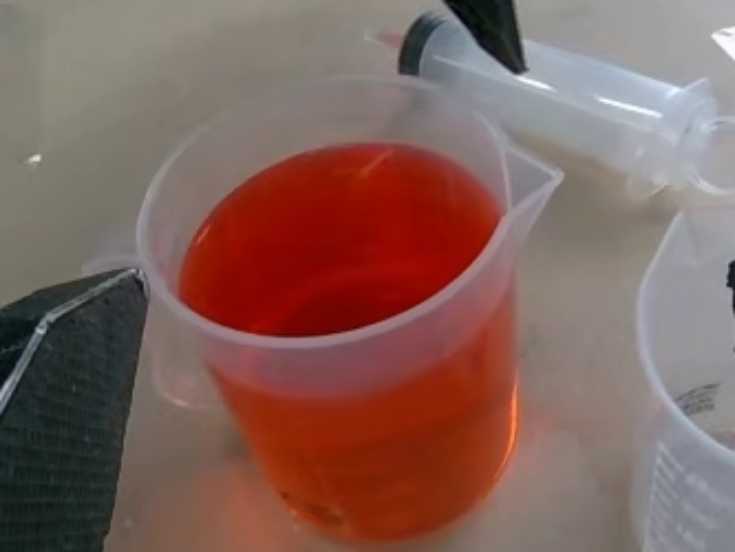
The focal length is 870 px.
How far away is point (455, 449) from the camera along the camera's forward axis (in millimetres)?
216

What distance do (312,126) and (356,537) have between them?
0.114 m

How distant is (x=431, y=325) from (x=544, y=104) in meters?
0.175

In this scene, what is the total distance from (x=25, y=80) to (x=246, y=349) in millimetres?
326

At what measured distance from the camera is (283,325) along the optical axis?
255 millimetres

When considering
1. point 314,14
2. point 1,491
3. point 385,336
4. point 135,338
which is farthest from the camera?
point 314,14

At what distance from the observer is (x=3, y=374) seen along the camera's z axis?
0.230ft

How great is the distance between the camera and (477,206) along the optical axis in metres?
0.228

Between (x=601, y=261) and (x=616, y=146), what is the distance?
1.82 inches

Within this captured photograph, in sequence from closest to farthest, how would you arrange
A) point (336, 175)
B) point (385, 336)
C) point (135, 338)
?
point (135, 338)
point (385, 336)
point (336, 175)

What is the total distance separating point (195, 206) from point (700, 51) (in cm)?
24.5

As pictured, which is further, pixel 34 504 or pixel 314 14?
pixel 314 14

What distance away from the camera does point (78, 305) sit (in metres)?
0.083

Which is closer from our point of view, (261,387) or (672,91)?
(261,387)

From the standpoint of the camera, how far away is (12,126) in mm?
419

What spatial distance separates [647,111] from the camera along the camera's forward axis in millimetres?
307

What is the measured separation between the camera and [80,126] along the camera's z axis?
1.334 ft

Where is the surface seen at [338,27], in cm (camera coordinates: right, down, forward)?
(-1.4, -11.9, 41.7)

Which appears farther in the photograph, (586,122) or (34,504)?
(586,122)

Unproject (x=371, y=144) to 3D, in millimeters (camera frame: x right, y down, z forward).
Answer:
(1, -36, 237)

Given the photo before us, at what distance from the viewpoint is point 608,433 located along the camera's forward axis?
0.849 feet

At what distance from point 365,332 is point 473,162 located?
6.9cm

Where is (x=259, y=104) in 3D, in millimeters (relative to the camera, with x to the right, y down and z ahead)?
(-28, -45, 229)
